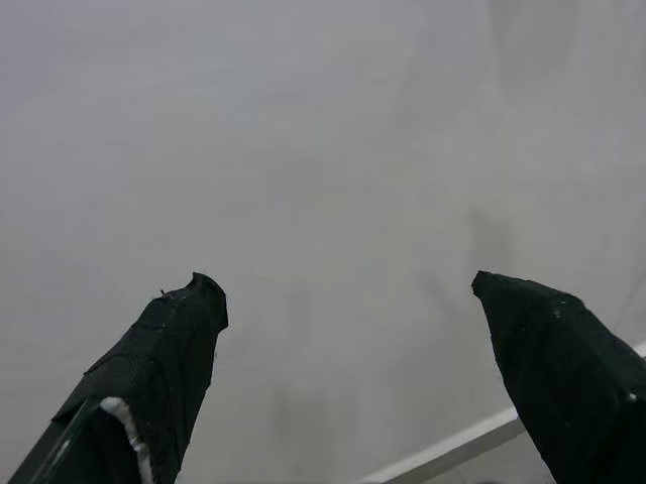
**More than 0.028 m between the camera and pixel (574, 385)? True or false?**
True.

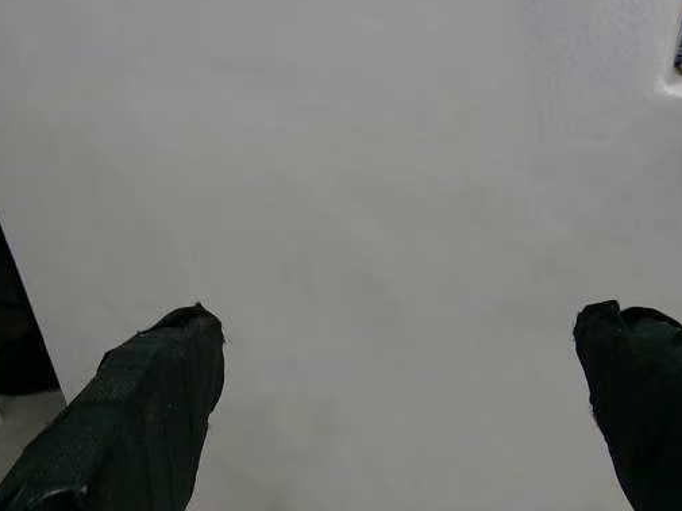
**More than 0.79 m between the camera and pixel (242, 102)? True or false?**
False.

